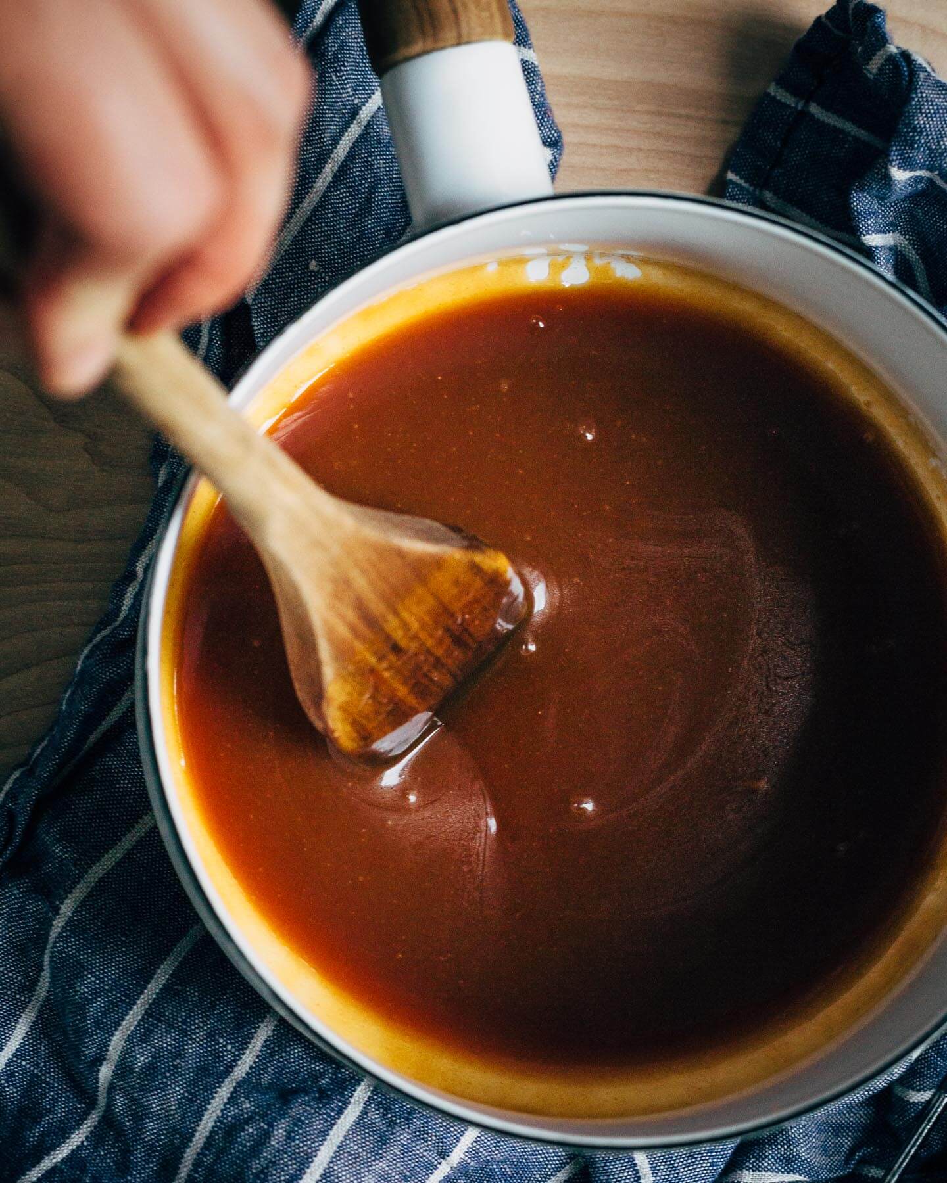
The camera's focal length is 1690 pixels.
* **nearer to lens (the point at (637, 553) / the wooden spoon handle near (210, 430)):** wooden spoon handle near (210, 430)
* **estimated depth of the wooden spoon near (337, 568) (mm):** 418
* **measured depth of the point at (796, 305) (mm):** 469
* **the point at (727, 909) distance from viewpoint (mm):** 452
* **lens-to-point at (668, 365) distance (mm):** 463
